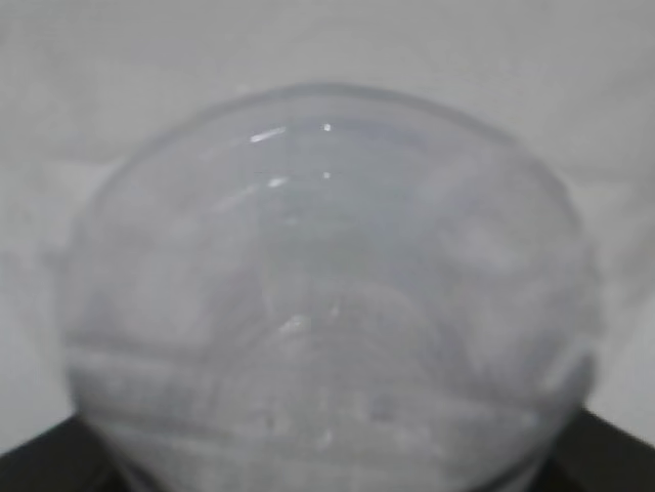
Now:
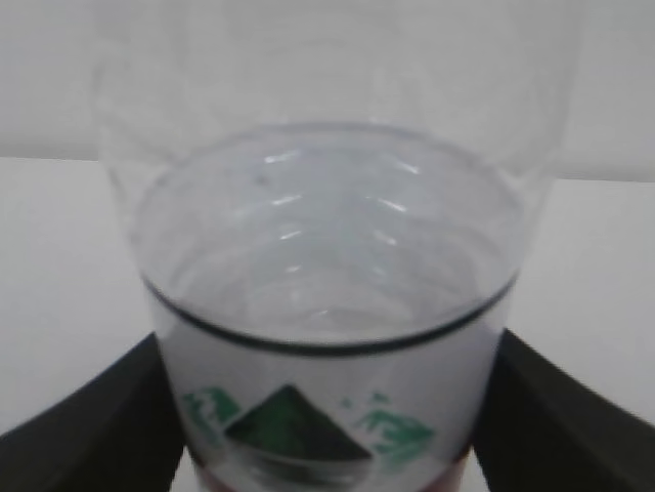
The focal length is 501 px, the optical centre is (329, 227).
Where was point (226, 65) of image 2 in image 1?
[155, 64]
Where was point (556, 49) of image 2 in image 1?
[495, 55]
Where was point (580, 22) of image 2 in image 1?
[520, 28]
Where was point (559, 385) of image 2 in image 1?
on the gripper
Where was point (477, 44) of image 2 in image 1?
[418, 48]
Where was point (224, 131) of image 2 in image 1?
[156, 133]
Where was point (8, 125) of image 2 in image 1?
out of view
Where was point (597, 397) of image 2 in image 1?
on the gripper
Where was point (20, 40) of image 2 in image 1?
out of view
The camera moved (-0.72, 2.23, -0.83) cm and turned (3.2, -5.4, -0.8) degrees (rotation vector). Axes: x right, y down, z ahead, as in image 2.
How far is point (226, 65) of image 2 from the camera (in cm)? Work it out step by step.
Same point in image 1: (155, 64)
Lens distortion: small
Without the rotation = (155, 64) rotated by (-3.2, 5.4, 0.8) degrees = (211, 96)
Disparity in y = 96 - 65 = 31 px
Pixels from centre = 96 - 227 = -131 px
Depth = (focal length * move down - pixels from centre * move ahead) / disparity = (501 * 2.23 - (-131) * (-0.83)) / 31 = (1117.23 - 108.73) / 31 = 1008.5 / 31 = 32.5 cm
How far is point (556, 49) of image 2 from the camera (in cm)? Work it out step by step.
Same point in image 1: (495, 55)
Lens distortion: small
Without the rotation = (495, 55) rotated by (-3.2, 5.4, 0.8) degrees = (548, 83)
Disparity in y = 83 - 49 = 34 px
Pixels from centre = 83 - 227 = -144 px
Depth = (focal length * move down - pixels from centre * move ahead) / disparity = (501 * 2.23 - (-144) * (-0.83)) / 34 = (1117.23 - 119.52) / 34 = 997.71 / 34 = 29.3 cm
